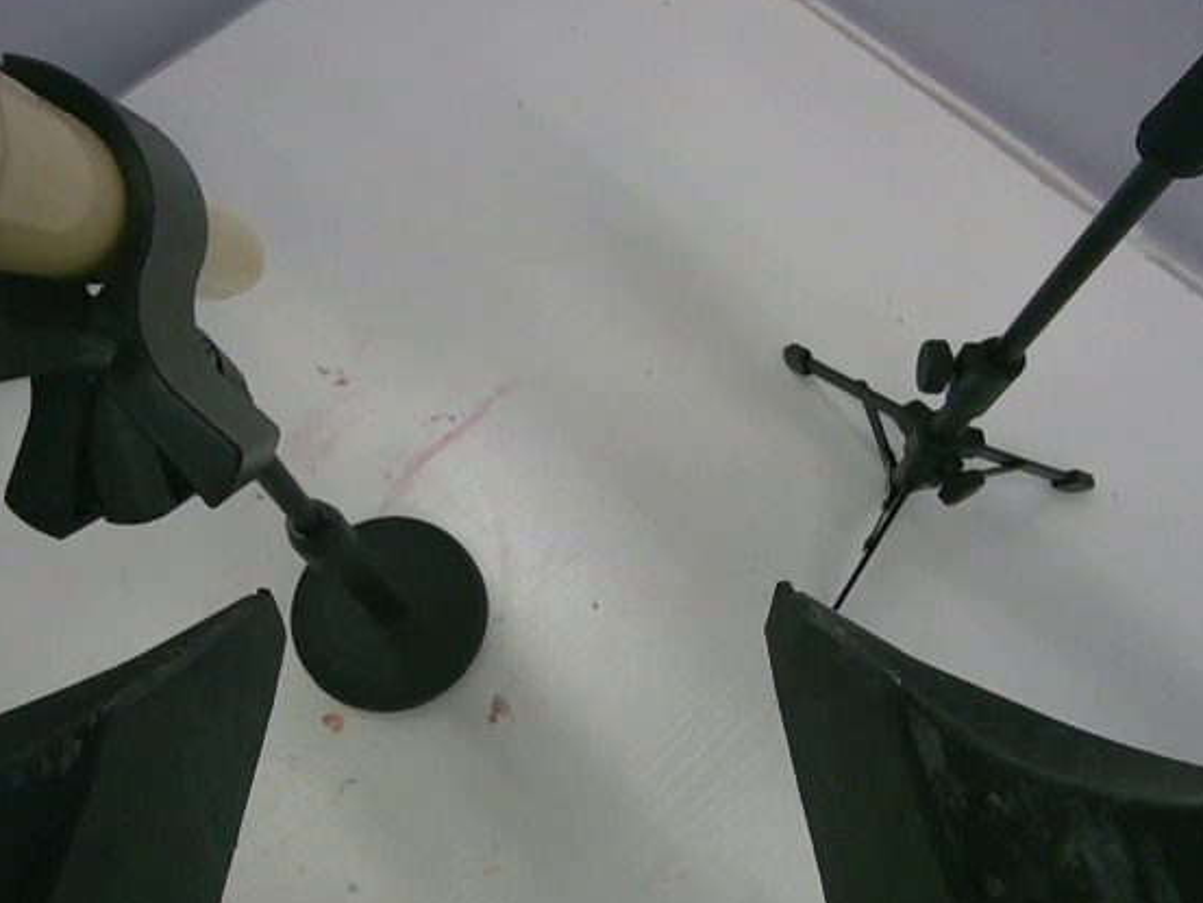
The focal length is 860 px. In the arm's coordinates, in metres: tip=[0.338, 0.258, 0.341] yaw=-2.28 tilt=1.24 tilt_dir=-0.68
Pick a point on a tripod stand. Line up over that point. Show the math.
Tripod stand: at (1197, 125)
Going straight down, the gripper lands at: (602, 756)
Offset right in the image ≈ 0.160 m
Offset up in the image ≈ 0.121 m
Image right, in the arm's axes = (cos(yaw), sin(yaw)) = (cos(-2.28), sin(-2.28)) = (-0.651, -0.759)
Image up, in the arm's axes = (-sin(yaw), cos(yaw)) = (0.759, -0.651)
Move = offset right · image right + offset up · image up = 0.160 · (-0.651, -0.759) + 0.121 · (0.759, -0.651) = (-0.012, -0.200) m
Goal = tip + move = (0.338, 0.258) + (-0.012, -0.200) = (0.326, 0.058) m
Distance to move = √((-0.012)² + (-0.200)²) = 0.200 m
Already lined up (within 0.02 m)? 0.200 ≥ 0.02, so no
